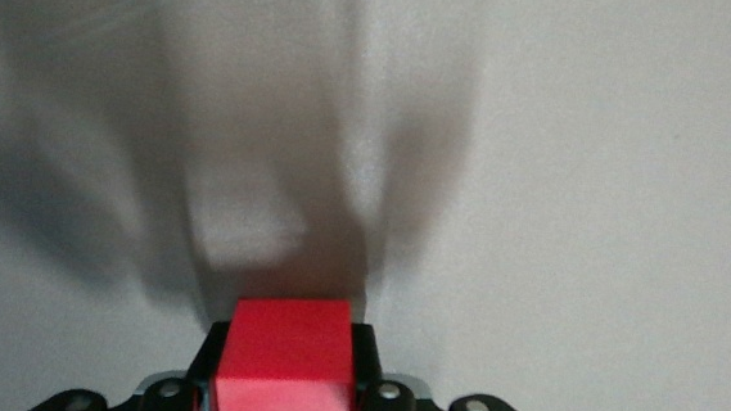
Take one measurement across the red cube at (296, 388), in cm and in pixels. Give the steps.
True size ≈ 3.5 cm
Edges: (215, 388), (352, 388)
Size in pixels = 352 - 215 = 137 px
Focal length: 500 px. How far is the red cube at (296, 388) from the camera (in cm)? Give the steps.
Depth = focal length * true size / size in pixels = 500 * 3.5 / 137 = 12.8 cm
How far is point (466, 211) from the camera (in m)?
0.153
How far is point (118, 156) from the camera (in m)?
0.142
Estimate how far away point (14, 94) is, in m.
0.133
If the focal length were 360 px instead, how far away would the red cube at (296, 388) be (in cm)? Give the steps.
Depth = focal length * true size / size in pixels = 360 * 3.5 / 137 = 9.2 cm
